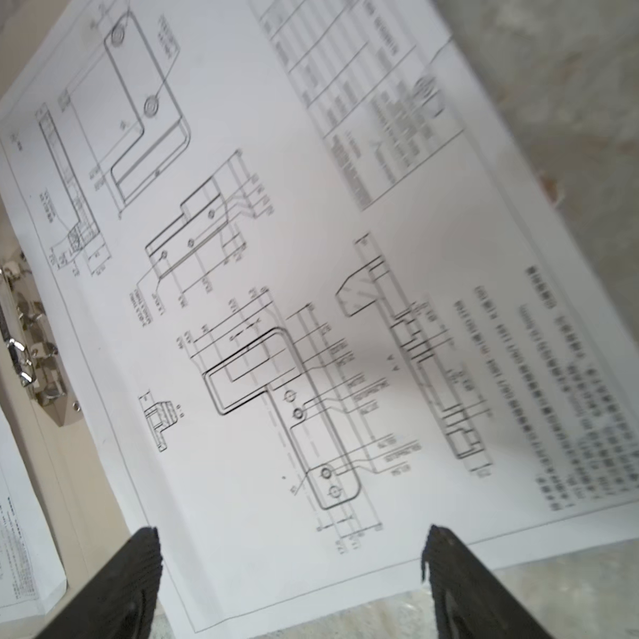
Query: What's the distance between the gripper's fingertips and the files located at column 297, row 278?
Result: around 9.0 cm
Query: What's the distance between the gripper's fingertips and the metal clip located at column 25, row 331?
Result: around 21.0 cm
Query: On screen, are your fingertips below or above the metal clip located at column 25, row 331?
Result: below
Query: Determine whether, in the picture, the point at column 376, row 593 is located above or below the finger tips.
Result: below
